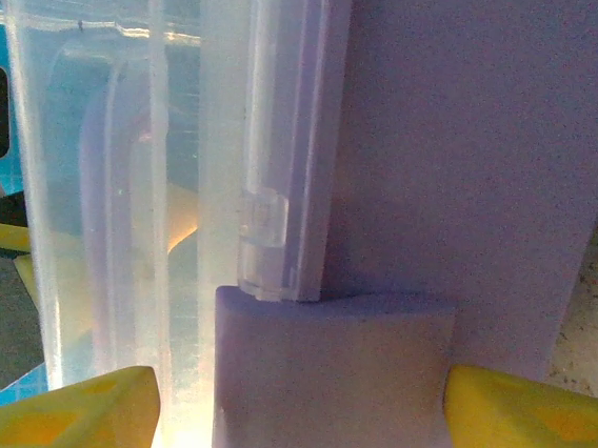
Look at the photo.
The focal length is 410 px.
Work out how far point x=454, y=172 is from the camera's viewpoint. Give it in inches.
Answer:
3.3 inches
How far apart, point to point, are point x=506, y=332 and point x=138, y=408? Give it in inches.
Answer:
3.2 inches
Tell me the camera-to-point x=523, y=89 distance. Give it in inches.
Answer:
3.3 inches
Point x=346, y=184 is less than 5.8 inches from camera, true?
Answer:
yes
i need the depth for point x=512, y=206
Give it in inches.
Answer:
3.4 inches
